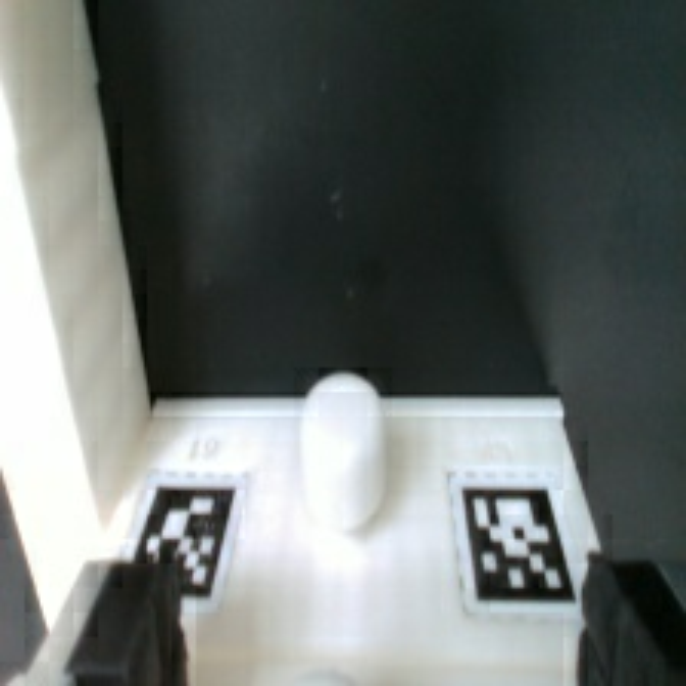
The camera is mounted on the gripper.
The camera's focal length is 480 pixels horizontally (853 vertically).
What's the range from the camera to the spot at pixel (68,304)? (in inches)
around 4.1 inches

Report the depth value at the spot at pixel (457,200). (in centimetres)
around 11.8 centimetres

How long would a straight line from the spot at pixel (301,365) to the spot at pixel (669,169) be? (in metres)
around 0.094 metres

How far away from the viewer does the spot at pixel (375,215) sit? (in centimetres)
around 12.0 centimetres

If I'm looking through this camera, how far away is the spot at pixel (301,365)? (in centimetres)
around 13.4 centimetres

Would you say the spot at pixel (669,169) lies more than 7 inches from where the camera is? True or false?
false

